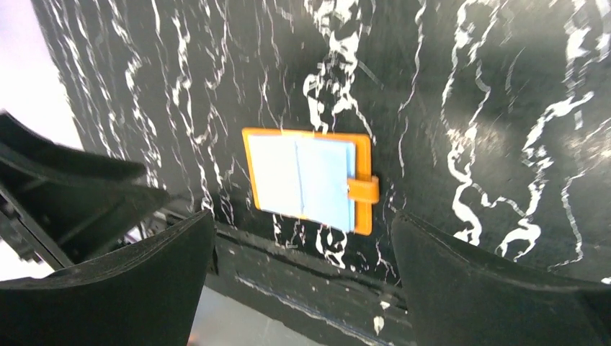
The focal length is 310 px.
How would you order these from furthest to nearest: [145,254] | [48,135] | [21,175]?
[48,135] → [21,175] → [145,254]

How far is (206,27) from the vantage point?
348 millimetres

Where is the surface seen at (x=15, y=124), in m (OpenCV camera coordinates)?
(-0.241, -0.043, 0.257)

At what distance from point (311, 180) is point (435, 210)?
124 mm

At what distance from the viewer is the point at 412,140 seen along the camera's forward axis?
0.883 feet

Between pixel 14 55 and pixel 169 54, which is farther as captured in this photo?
pixel 14 55

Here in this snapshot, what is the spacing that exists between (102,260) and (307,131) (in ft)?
0.841

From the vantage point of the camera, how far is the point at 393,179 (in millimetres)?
292

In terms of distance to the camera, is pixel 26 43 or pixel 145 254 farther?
pixel 26 43

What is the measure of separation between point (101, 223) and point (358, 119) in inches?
8.79

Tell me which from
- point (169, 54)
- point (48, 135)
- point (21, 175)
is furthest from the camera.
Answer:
point (48, 135)

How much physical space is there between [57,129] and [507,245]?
780 mm

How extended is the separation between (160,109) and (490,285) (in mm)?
472

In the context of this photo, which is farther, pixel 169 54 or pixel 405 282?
pixel 169 54

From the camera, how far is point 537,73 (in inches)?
8.15

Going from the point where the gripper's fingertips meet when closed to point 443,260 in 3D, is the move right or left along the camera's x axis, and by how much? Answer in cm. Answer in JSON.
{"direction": "right", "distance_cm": 4.2}

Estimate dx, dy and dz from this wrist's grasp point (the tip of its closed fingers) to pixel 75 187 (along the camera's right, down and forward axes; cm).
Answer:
(-15.2, -1.2, 5.7)

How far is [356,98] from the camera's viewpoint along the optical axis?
0.283 metres

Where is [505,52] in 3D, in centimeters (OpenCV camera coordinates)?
(13.7, -8.5, 21.3)

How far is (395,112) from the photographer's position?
268 mm

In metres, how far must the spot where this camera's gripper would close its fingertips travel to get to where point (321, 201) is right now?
0.182

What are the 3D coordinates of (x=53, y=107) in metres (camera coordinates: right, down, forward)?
(-0.501, -0.136, 0.612)

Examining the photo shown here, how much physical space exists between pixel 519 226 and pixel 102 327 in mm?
281

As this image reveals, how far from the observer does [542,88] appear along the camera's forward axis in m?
0.208

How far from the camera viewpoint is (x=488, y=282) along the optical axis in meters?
0.070

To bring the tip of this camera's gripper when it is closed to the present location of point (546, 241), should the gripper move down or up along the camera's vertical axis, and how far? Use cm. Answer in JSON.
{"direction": "down", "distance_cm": 3.2}

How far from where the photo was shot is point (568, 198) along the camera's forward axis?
0.730 ft
